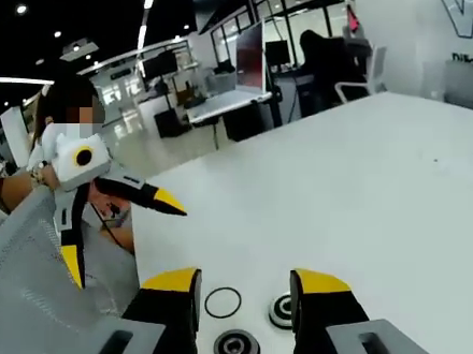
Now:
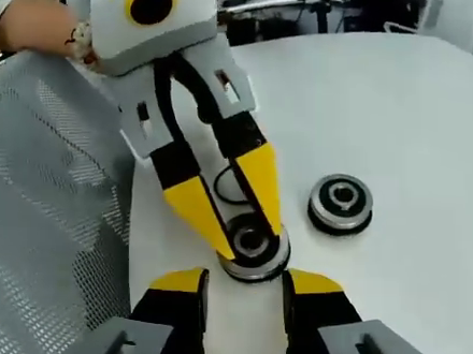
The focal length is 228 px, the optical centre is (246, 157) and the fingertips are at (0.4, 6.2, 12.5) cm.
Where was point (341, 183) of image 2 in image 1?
[287, 299]
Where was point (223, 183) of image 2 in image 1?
[212, 302]
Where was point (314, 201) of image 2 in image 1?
[272, 313]
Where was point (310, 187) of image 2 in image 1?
[269, 302]
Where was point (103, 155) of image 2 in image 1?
[107, 280]
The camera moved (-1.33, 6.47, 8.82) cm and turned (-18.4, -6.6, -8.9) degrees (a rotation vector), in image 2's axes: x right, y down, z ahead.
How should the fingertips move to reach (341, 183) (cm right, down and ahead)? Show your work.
Same point in image 1: (287, 299)
Lens distortion: too large to triangulate
Depth: about 13.8 cm
Right of the camera: about 6.1 cm
Down from the camera: about 1.7 cm
From the fingertips = (right, down, depth) - fingertips = (6.1, 1.7, 13.8) - (0.4, 6.2, 12.5) = (5.7, -4.5, 1.3) cm
Between the fingers? no
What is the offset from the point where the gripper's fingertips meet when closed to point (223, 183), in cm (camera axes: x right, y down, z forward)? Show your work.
Same point in image 1: (212, 302)
Lens distortion: too large to triangulate
Depth: about 17.6 cm
Right of the camera: about -1.9 cm
Down from the camera: about 2.1 cm
From the fingertips = (right, down, depth) - fingertips = (-1.9, 2.1, 17.6) - (0.4, 6.2, 12.5) = (-2.3, -4.1, 5.1) cm
Between the fingers? no
